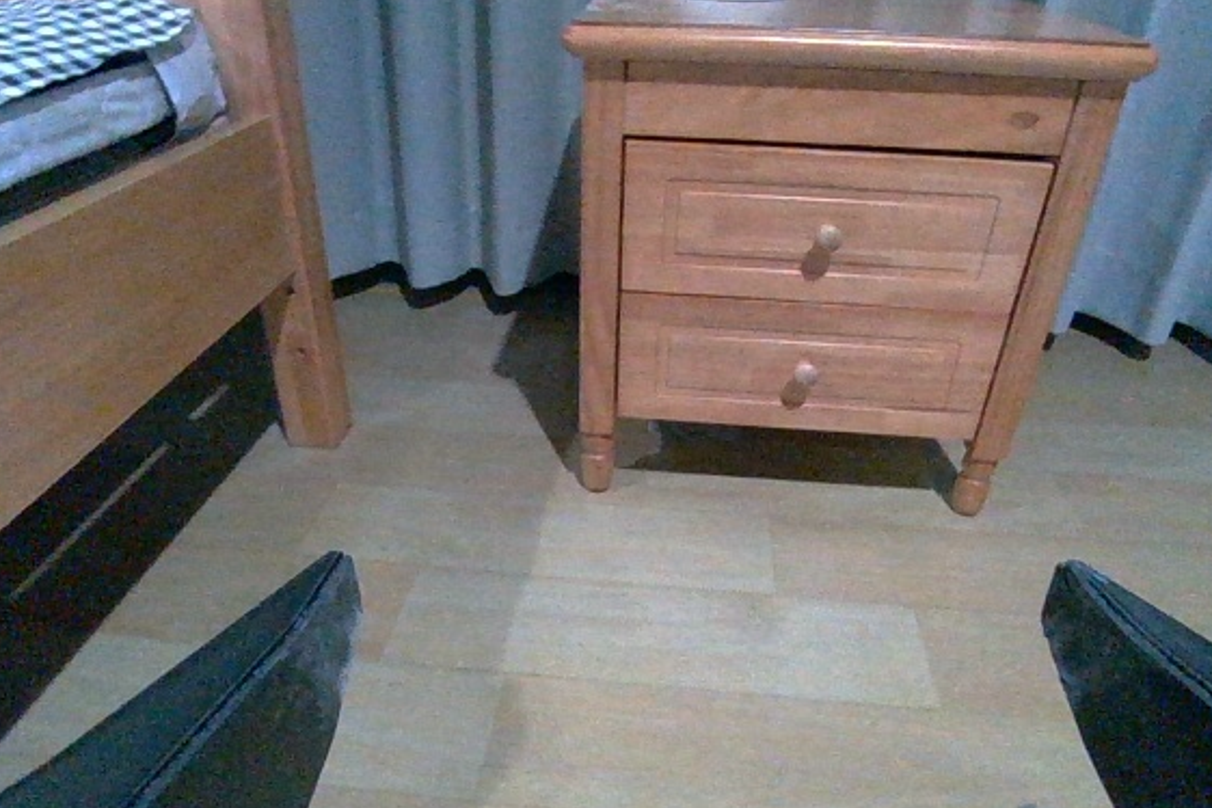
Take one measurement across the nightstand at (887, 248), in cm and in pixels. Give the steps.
Real size ≈ 42.7 cm
Endpoints: (584, 229), (1069, 260)
Size in pixels = √((1069 - 584)² + (260 - 229)²) = 486 px
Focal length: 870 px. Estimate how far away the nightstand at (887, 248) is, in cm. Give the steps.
Distance = focal length × real size / size in pixels = 870 × 42.7 / 486 = 76.4 cm
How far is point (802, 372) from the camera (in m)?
0.83
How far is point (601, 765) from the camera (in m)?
0.66
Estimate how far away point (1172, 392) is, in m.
1.18
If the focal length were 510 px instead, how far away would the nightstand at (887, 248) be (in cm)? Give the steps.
Distance = focal length × real size / size in pixels = 510 × 42.7 / 486 = 44.8 cm
